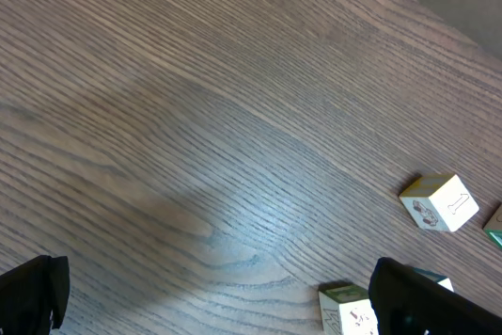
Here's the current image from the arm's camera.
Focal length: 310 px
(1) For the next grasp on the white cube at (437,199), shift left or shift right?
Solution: Right
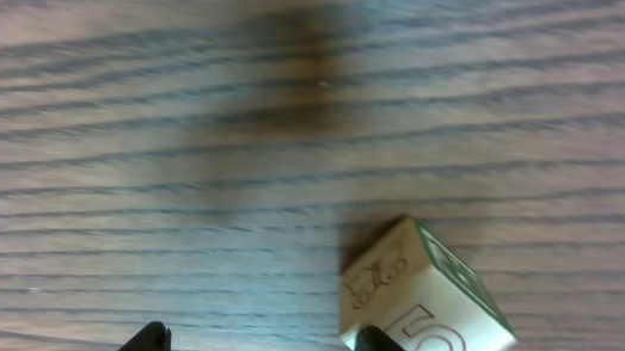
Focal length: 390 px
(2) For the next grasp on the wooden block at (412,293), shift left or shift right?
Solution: Right
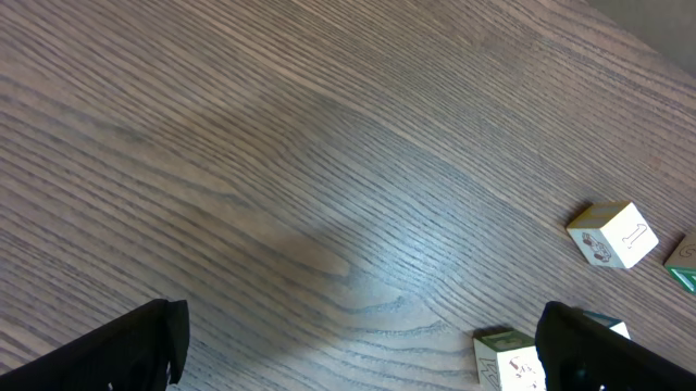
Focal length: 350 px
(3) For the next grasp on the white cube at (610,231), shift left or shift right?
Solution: Right
